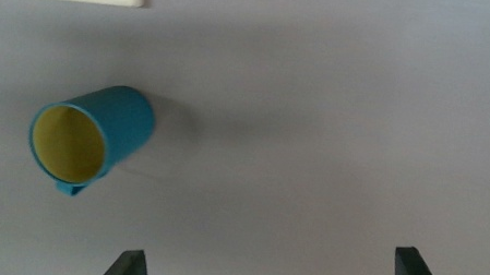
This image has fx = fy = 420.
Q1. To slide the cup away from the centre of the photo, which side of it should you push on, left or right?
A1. right

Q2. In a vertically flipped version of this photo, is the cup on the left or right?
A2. left

